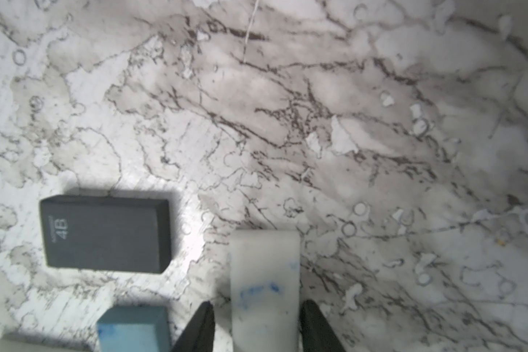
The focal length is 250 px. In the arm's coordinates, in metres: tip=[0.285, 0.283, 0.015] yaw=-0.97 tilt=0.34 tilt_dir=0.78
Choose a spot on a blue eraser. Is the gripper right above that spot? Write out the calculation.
Blue eraser: at (133, 342)
Going straight down, the gripper lands at: (260, 319)
Gap right in the image ≈ -0.050 m
Gap up in the image ≈ -0.009 m
Image right, in the arm's axes = (cos(yaw), sin(yaw)) = (cos(-0.97), sin(-0.97)) = (0.565, -0.825)
Image up, in the arm's axes = (-sin(yaw), cos(yaw)) = (0.825, 0.565)
Move = gap right · image right + gap up · image up = -0.050 · (0.565, -0.825) + (-0.009) · (0.825, 0.565) = (-0.036, 0.036) m
Goal = tip + move = (0.285, 0.283) + (-0.036, 0.036) = (0.249, 0.319) m
Distance to move = √((-0.036)² + 0.036²) = 0.051 m
Lined up (within 0.02 m)? 0.051 ≥ 0.02, so no
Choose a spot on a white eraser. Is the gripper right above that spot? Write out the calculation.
White eraser: at (264, 263)
Going straight down, the gripper lands at: (260, 319)
Gap right in the image ≈ 0.002 m
Gap up in the image ≈ 0.024 m
Image right, in the arm's axes = (cos(yaw), sin(yaw)) = (cos(-0.97), sin(-0.97)) = (0.565, -0.825)
Image up, in the arm's axes = (-sin(yaw), cos(yaw)) = (0.825, 0.565)
Move = gap right · image right + gap up · image up = 0.002 · (0.565, -0.825) + 0.024 · (0.825, 0.565) = (0.021, 0.012) m
Goal = tip + move = (0.285, 0.283) + (0.021, 0.012) = (0.306, 0.295) m
Distance to move = √(0.021² + 0.012²) = 0.024 m
Lined up (within 0.02 m)? 0.024 ≥ 0.02, so no
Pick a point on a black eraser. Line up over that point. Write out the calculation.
Black eraser: at (105, 234)
Going straight down, the gripper lands at: (260, 319)
Gap right in the image ≈ -0.057 m
Gap up in the image ≈ 0.032 m
Image right, in the arm's axes = (cos(yaw), sin(yaw)) = (cos(-0.97), sin(-0.97)) = (0.565, -0.825)
Image up, in the arm's axes = (-sin(yaw), cos(yaw)) = (0.825, 0.565)
Move = gap right · image right + gap up · image up = -0.057 · (0.565, -0.825) + 0.032 · (0.825, 0.565) = (-0.006, 0.065) m
Goal = tip + move = (0.285, 0.283) + (-0.006, 0.065) = (0.279, 0.348) m
Distance to move = √((-0.006)² + 0.065²) = 0.065 m
Lined up already (within 0.02 m)? 0.065 ≥ 0.02, so no
